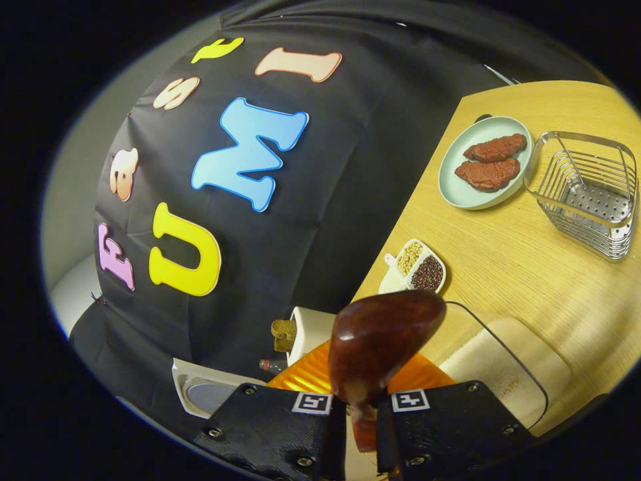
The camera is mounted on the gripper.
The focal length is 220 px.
The surface at <288, 204> further away than the surface at <241, 329>? Reply YES or NO. NO
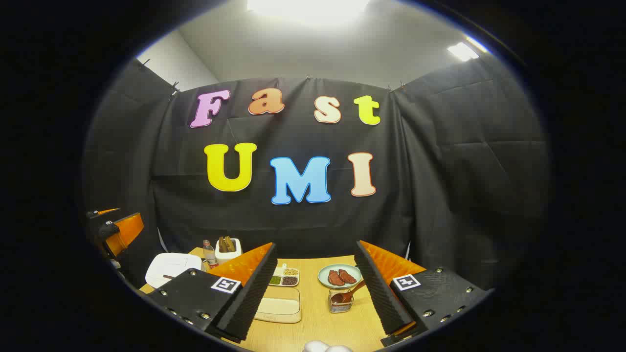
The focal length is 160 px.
The surface at <191, 164> further away than the surface at <225, 74>? Reply YES or NO. NO
